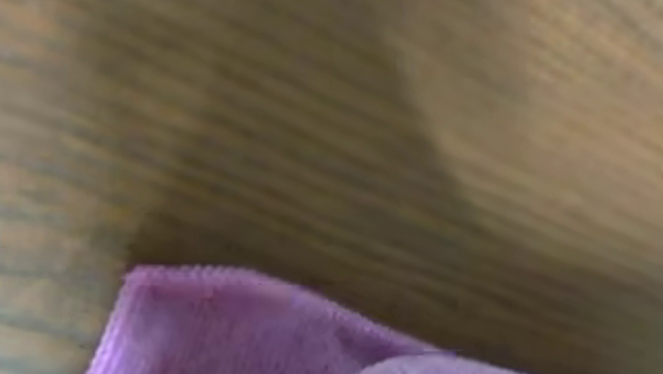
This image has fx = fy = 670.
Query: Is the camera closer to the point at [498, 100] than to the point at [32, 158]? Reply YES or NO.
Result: NO
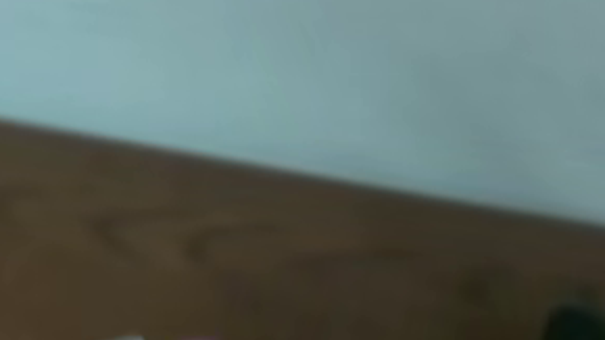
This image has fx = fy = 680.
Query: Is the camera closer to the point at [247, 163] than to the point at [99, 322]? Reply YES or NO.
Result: NO
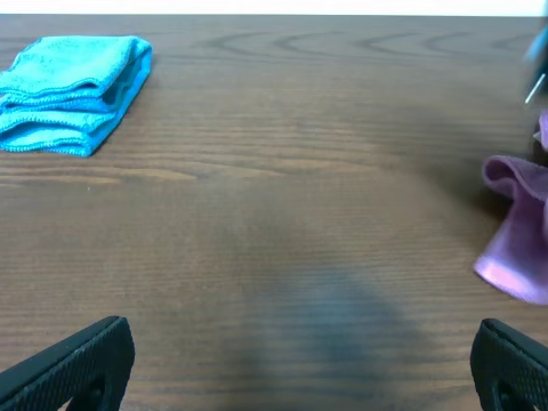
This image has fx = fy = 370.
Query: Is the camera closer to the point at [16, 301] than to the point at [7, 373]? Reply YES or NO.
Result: NO
